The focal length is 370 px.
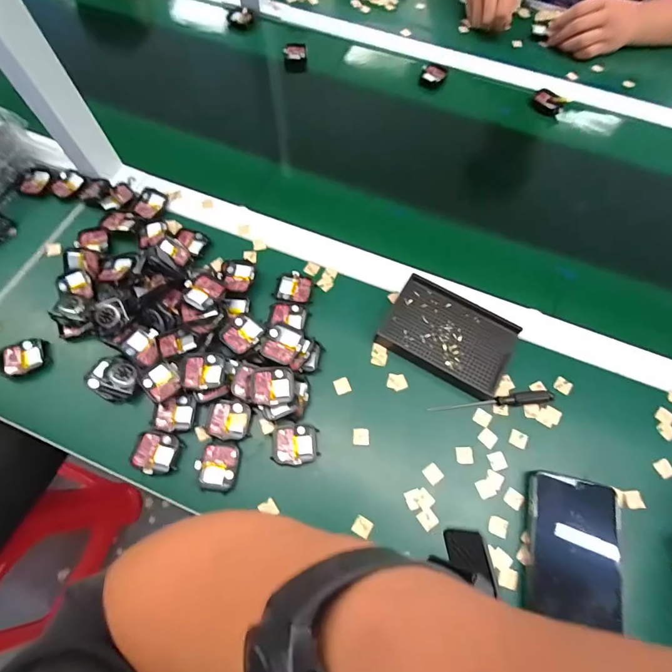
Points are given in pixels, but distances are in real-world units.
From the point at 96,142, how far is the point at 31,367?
0.921 ft

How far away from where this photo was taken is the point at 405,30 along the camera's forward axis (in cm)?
64.9

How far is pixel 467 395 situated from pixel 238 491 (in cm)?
25.3

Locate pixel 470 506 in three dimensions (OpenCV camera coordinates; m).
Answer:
(0.130, 0.164, 0.353)

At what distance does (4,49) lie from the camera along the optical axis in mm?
345

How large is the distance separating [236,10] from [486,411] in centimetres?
79.0

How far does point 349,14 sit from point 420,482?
799 mm

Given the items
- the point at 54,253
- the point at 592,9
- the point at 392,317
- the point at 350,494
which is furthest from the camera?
the point at 592,9

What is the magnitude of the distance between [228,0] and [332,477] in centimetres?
83.0

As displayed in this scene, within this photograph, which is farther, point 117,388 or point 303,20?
point 303,20

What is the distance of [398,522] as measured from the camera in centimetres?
34.8

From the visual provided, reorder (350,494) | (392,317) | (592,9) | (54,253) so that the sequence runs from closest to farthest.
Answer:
(350,494) → (392,317) → (54,253) → (592,9)

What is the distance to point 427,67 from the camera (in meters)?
0.599

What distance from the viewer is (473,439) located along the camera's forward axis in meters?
0.378

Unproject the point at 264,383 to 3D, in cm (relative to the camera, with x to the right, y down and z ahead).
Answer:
(-7.2, 4.8, 36.9)

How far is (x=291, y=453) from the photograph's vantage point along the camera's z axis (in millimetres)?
363

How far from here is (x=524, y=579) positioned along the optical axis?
1.083 ft

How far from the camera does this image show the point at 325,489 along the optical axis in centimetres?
36.0

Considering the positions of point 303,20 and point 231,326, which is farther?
point 303,20

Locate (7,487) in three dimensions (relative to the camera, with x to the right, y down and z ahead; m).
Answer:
(-0.462, 0.213, 0.516)

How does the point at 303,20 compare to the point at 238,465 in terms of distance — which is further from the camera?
the point at 303,20

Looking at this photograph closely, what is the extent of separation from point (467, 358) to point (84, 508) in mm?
822

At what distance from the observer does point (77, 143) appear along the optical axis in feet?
1.433
